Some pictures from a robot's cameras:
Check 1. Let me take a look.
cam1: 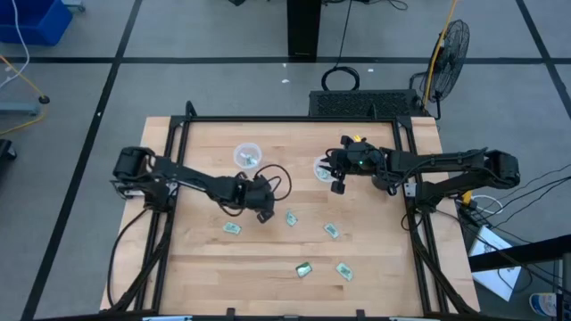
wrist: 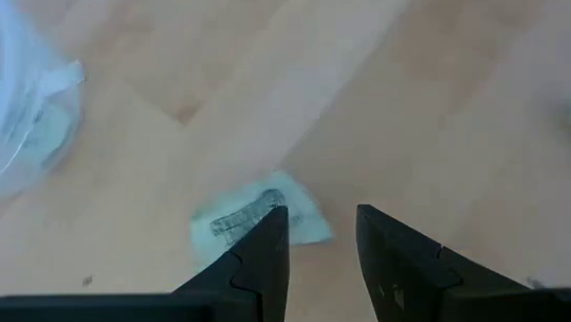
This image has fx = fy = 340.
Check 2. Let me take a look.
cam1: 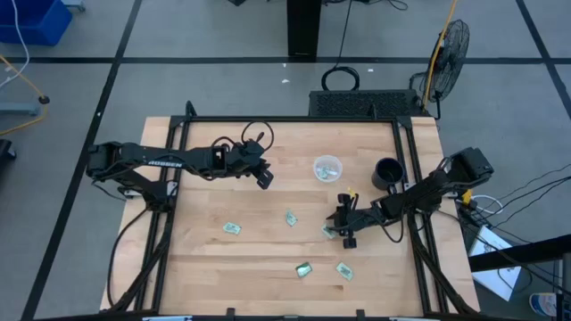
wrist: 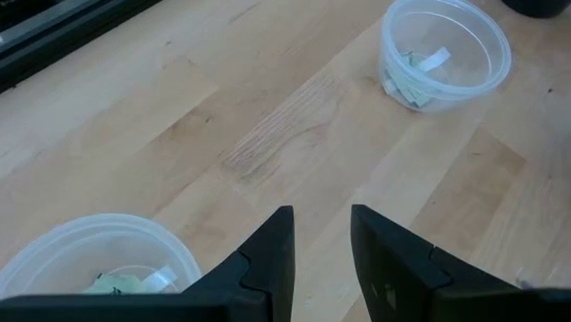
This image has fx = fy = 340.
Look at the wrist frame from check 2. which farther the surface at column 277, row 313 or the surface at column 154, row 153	the surface at column 154, row 153
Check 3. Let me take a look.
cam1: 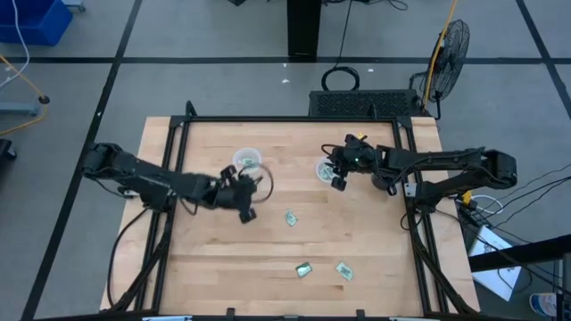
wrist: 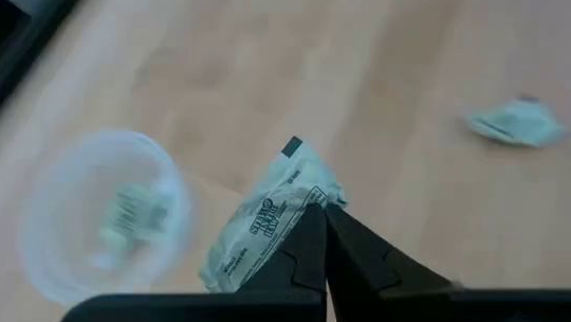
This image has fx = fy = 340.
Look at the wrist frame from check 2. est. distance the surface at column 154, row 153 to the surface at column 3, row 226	3.9 inches
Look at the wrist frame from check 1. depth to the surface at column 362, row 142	5.5 inches
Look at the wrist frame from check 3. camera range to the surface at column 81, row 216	9.5 inches
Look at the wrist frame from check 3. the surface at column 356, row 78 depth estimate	9.6 inches
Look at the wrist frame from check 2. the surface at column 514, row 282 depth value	9.5 inches
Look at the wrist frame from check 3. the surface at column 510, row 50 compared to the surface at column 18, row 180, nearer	the surface at column 510, row 50
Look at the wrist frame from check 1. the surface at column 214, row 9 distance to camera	6.2 inches
